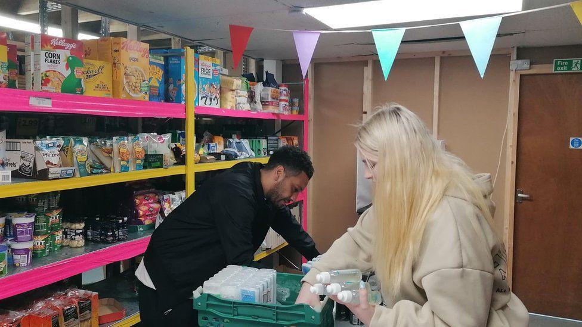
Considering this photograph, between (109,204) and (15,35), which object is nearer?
(15,35)

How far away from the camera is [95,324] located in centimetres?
240

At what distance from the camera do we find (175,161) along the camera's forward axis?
2.96 metres

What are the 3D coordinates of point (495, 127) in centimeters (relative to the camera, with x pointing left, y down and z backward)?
(-196, -35, -431)

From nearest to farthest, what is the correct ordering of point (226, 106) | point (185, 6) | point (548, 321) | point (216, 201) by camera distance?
point (216, 201), point (185, 6), point (226, 106), point (548, 321)

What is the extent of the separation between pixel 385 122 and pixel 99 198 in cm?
219

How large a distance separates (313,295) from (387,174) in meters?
0.49

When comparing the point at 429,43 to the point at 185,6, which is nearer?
the point at 185,6

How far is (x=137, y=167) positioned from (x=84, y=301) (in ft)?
2.53

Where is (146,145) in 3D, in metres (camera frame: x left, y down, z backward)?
(0.87, -0.11, -2.71)

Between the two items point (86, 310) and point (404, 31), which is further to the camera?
point (404, 31)

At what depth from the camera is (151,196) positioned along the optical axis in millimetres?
2918

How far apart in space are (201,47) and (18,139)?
2144mm

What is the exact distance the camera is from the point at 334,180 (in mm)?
4938

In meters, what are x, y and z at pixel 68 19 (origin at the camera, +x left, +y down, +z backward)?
(1.35, -0.87, -2.72)

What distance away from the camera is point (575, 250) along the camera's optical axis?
13.8 feet

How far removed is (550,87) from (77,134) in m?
4.01

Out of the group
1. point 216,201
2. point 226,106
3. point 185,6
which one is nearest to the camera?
point 216,201

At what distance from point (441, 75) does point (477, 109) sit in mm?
481

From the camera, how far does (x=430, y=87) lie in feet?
14.8

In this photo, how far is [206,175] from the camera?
3.89 m

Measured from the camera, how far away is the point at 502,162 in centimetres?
433

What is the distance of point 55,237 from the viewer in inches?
91.2
